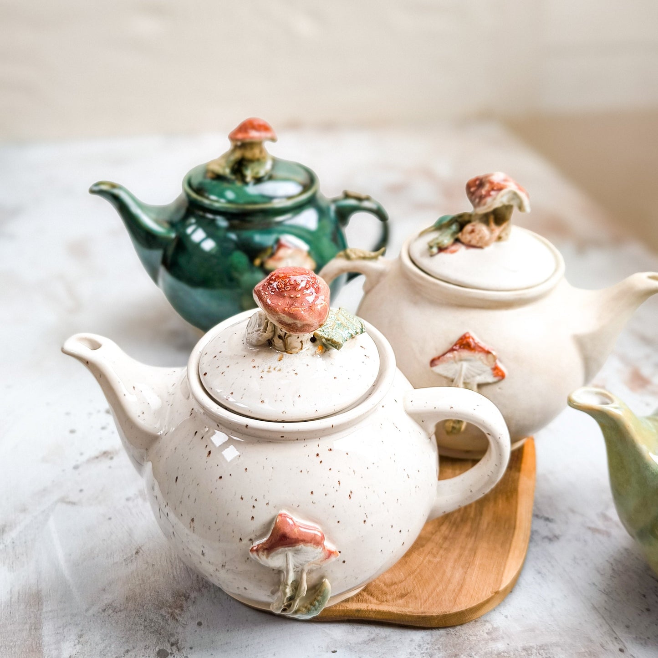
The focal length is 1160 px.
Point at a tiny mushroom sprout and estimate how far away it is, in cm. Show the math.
Location: (295, 563)
Edges: (286, 512), (306, 616)
Span in the image = √((306 - 286)² + (616 - 512)²) = 106 px
Real span ≈ 5.3 cm
Distance from the camera = focal length × real span / span in the image = 1160 × 5.3 / 106 = 58.0 cm
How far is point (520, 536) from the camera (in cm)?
71.1
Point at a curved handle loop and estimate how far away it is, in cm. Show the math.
Location: (472, 414)
Edges: (447, 386), (477, 498)
Span in the image = √((477 - 447)² + (498 - 386)²) = 116 px
Real span ≈ 6.2 cm
Distance from the camera = focal length × real span / span in the image = 1160 × 6.2 / 116 = 62.0 cm
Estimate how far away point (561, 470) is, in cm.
81.3
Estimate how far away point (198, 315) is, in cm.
87.9
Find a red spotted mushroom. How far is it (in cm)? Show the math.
Location: (483, 214)
Edges: (430, 252), (520, 186)
Span in the image = √((520 - 430)² + (252 - 186)²) = 112 px
Real span ≈ 6.9 cm
Distance from the camera = focal length × real span / span in the image = 1160 × 6.9 / 112 = 71.5 cm
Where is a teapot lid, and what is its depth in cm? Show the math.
Location: (291, 354)
Edges: (199, 372), (371, 338)
Span in the image = √((371 - 199)² + (372 - 338)²) = 175 px
Real span ≈ 9.0 cm
Distance from the camera = focal length × real span / span in the image = 1160 × 9.0 / 175 = 59.7 cm
